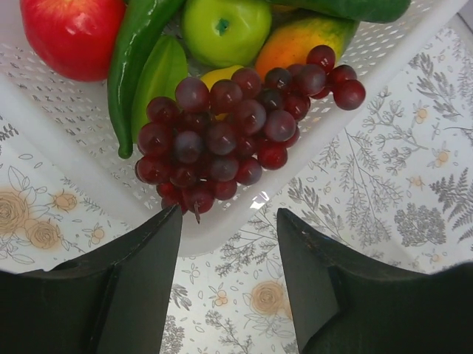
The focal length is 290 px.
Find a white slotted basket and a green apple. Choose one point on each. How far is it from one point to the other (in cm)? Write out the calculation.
White slotted basket: at (58, 112), depth ≈ 20.1 cm
Green apple: at (225, 32), depth ≈ 21.9 cm
Offset in the image plane ≈ 13.4 cm
Depth offset = 21.9 − 20.1 = 1.8 cm
Distance = √(offset in the image plane² + depth offset²) = √(13.4² + 1.8²) = 13.5 cm
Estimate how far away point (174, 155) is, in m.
0.182
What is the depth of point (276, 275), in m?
0.319
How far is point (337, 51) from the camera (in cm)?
23.3
